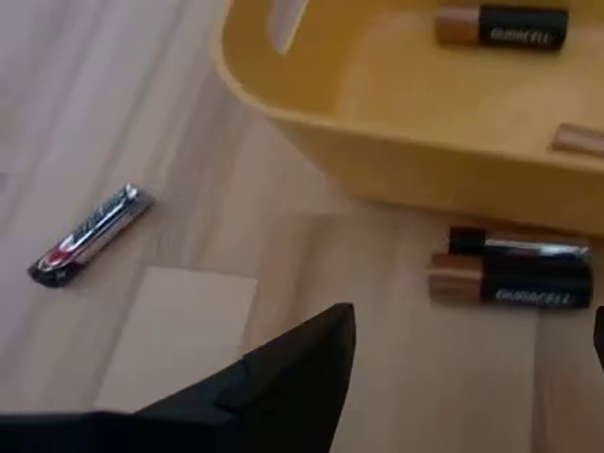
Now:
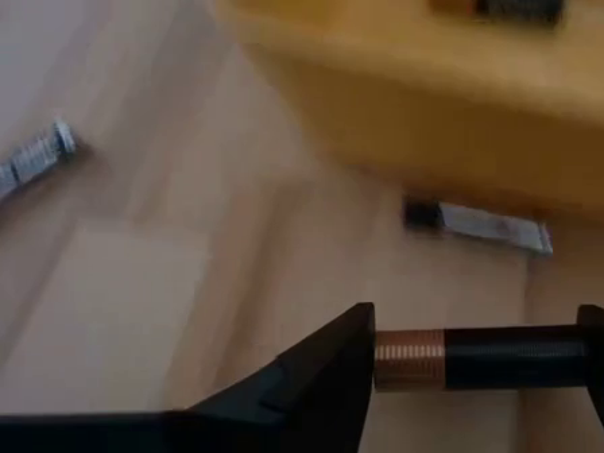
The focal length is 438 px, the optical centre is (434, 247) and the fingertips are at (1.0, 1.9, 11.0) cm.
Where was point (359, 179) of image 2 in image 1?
[383, 212]
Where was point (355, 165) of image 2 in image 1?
[379, 202]
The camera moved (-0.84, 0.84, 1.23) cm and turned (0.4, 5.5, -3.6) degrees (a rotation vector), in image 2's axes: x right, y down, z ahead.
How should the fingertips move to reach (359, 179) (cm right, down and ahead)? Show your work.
In image 1: (383, 212)
Lens distortion: small
With the camera's turn undone = (383, 212) rotated by (-0.4, -5.5, 3.6) degrees = (342, 210)
Disparity in y = 210 − 179 = 31 px
Pixels from centre = 210 − 247 = -37 px
Depth = (focal length × move down − pixels from centre × move ahead) / disparity = (438 × 0.84 − (-37) × 1.23) / 31 = (367.92 − (-45.51)) / 31 = 413.43 / 31 = 13.3 cm
Right of the camera = (x − centre x) × depth / focal length = (359 − 434) × 13.3 / 438 = -2.3 cm
Down from the camera = (y − centre y) × depth / focal length = (179 − 247) × 13.3 / 438 = -2.1 cm
From the fingertips = (right, down, depth) − fingertips = (-2.3, -2.1, 13.3) − (1.0, 1.9, 11.0) = (-3.3, -4.0, 2.3) cm
If I closed now, would that point be between the fingertips? no
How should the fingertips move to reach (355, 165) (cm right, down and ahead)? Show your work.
In image 1: (379, 202)
Lens distortion: small
With the camera's turn undone = (379, 202) rotated by (-0.4, -5.5, 3.6) degrees = (339, 200)
Disparity in y = 200 − 165 = 35 px
Pixels from centre = 200 − 247 = -47 px
Depth = (focal length × move down − pixels from centre × move ahead) / disparity = (438 × 0.84 − (-47) × 1.23) / 35 = (367.92 − (-57.81)) / 35 = 425.73 / 35 = 12.2 cm
Right of the camera = (x − centre x) × depth / focal length = (355 − 434) × 12.2 / 438 = -2.2 cm
Down from the camera = (y − centre y) × depth / focal length = (165 − 247) × 12.2 / 438 = -2.3 cm
From the fingertips = (right, down, depth) − fingertips = (-2.2, -2.3, 12.2) − (1.0, 1.9, 11.0) = (-3.2, -4.2, 1.2) cm
If I closed now, would that point be between the fingertips? no
